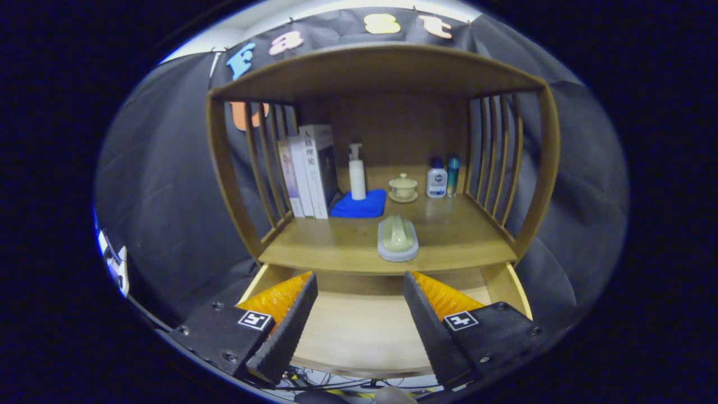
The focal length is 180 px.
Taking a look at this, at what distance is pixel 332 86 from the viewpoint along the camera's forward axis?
0.321 metres

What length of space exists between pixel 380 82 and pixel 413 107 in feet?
0.552

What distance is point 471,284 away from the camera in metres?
0.314

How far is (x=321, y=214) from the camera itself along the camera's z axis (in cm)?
46.5

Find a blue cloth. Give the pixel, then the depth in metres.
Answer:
(360,205), 0.482 metres

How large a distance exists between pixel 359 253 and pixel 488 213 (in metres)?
0.341

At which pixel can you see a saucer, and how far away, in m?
(403, 188), 0.481 m

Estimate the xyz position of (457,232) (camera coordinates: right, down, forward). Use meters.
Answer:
(0.205, 0.070, 0.356)

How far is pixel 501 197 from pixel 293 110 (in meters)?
0.624

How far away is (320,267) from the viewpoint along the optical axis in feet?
0.977

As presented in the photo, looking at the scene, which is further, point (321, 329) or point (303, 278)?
point (321, 329)

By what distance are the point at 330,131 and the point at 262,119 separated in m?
0.214

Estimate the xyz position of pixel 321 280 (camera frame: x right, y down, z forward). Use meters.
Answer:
(-0.103, 0.209, 0.390)

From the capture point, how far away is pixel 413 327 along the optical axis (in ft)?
0.820

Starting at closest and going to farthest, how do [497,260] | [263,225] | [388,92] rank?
1. [497,260]
2. [388,92]
3. [263,225]

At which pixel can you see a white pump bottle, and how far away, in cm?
[356, 172], 50.9 cm

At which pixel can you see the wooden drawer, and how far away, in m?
(359, 330), 0.256 m

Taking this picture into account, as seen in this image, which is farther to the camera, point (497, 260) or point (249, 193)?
point (249, 193)

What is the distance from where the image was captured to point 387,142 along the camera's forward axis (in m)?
0.499

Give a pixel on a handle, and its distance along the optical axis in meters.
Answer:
(397, 240), 0.299 meters

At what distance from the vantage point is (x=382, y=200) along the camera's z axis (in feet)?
1.701

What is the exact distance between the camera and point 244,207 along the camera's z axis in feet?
0.932
